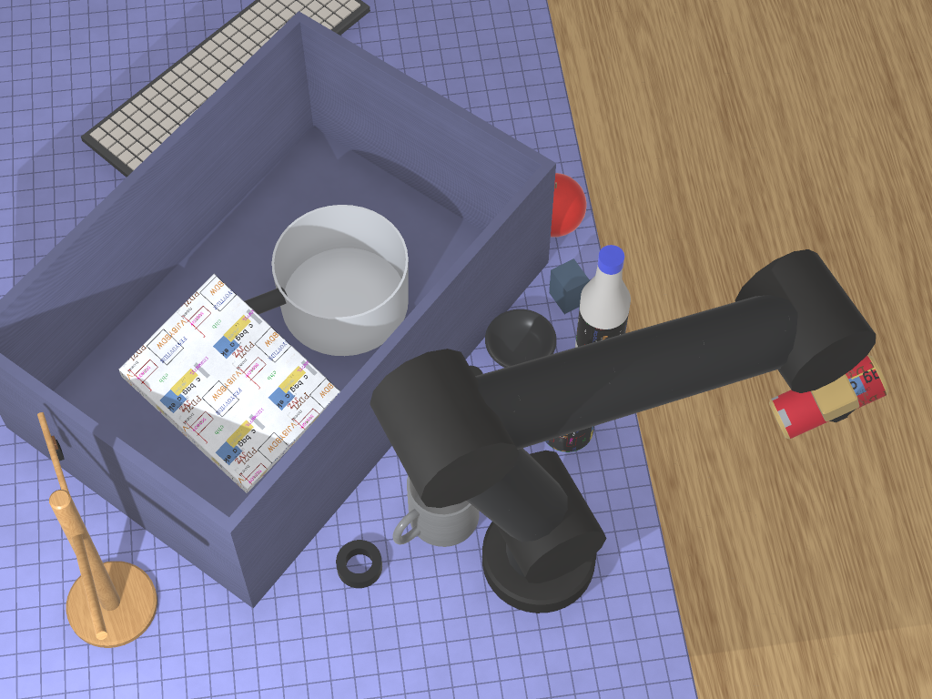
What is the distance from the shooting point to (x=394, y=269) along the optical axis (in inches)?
86.25

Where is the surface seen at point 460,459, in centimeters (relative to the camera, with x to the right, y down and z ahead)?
(-0.5, 9.9, 151.2)

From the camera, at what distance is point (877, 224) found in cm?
320.0

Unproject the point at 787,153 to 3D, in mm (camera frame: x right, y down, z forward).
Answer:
(630, -384, 3284)

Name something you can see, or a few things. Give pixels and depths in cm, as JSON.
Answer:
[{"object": "bowl", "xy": [520, 337], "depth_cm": 214.4}, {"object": "box", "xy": [229, 382], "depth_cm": 194.4}]

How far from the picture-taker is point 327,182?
226.5 centimetres

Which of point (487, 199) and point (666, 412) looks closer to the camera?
point (487, 199)

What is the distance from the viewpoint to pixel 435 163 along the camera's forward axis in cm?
217.2

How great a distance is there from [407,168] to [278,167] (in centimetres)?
18.3

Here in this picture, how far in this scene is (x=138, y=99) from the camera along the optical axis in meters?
2.318

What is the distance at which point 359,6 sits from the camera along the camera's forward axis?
2.405 meters

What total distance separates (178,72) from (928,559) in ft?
4.904

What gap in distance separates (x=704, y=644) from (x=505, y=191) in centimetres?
102.0

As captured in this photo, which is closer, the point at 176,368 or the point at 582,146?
the point at 176,368

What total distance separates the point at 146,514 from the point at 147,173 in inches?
16.08

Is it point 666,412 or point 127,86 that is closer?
point 127,86

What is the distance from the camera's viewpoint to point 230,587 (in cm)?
195.7

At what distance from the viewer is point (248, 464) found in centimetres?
193.1
